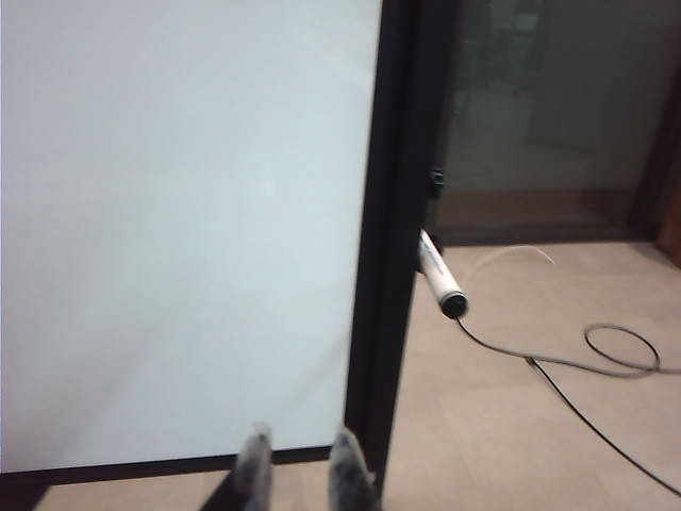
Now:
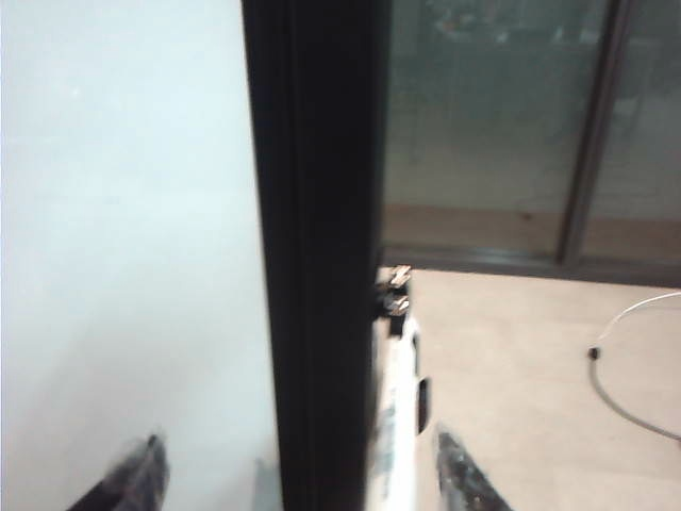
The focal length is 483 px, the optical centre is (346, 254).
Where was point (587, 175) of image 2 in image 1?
[435, 157]
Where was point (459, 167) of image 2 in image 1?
hidden
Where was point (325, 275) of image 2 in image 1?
[409, 169]
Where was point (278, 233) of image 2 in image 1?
[382, 152]
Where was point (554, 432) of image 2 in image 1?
[436, 368]
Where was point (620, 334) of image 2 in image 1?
[472, 286]
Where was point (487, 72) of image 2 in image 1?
hidden
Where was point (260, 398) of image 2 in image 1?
[351, 258]
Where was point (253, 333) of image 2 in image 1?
[353, 216]
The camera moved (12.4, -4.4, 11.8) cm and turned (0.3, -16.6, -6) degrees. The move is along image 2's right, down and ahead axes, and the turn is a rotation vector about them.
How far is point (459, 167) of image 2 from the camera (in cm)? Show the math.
In image 1: hidden, so can't triangulate
Estimated depth ≈ 176.0 cm
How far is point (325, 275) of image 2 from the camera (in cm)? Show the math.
In image 1: (409, 169)
Lens distortion: small
Without the rotation = (409, 169) rotated by (-0.3, 16.6, 6) degrees = (571, 180)
Shift in x = 571 − 325 = 246 px
Pixels from centre = 571 − 346 = 225 px
Depth = (focal length × move right − pixels from centre × move ahead) / shift = (483 × 12.4 − 225 × 11.8) / 246 = (5989.2 − 2655) / 246 = 3334.2 / 246 = 13.6 cm
